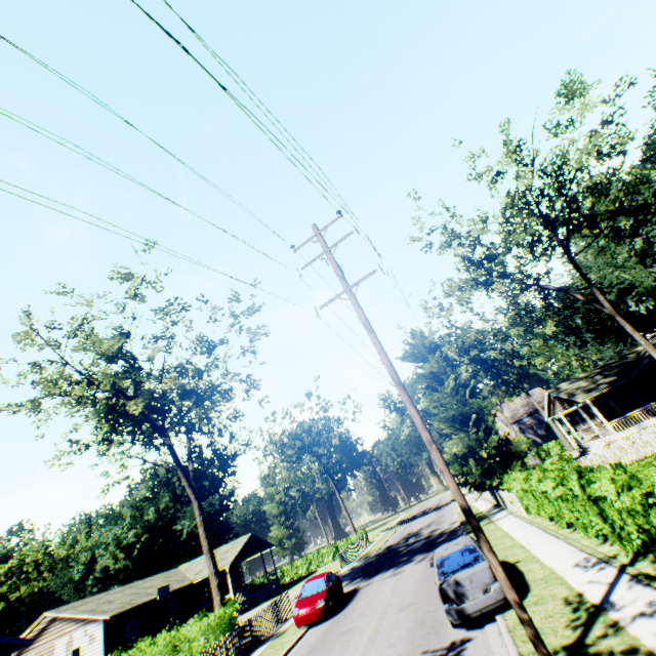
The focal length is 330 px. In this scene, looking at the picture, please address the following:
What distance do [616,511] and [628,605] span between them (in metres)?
2.88

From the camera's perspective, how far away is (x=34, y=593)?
65.6m

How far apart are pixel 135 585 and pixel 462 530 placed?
109ft

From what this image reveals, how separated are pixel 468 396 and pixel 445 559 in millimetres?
20784

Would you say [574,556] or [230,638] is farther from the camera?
[230,638]

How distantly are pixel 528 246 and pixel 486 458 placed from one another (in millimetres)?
17092

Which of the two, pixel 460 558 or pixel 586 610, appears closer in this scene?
pixel 586 610

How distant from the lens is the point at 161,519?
51750 millimetres

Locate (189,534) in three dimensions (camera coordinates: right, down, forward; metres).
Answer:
(-22.27, 33.12, 52.59)

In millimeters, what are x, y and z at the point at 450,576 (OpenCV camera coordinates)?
(3483, 7069, 9328)

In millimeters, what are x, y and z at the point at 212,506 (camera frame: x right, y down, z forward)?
(-18798, 29157, 53469)

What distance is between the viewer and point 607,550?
31.7 ft

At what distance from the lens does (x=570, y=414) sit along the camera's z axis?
146 feet

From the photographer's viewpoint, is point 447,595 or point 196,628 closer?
point 447,595

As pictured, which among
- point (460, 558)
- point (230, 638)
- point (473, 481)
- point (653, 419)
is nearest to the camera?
point (460, 558)

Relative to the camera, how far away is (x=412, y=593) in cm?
1409

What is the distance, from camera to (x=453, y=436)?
98.4 ft

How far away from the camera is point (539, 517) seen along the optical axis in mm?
17172

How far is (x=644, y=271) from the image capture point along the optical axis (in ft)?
113

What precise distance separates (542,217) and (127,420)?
32.3 metres

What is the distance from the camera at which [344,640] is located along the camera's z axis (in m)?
12.3

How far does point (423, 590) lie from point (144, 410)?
1944 centimetres

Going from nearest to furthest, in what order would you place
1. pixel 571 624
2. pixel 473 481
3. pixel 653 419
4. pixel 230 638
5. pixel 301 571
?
pixel 571 624
pixel 230 638
pixel 473 481
pixel 653 419
pixel 301 571
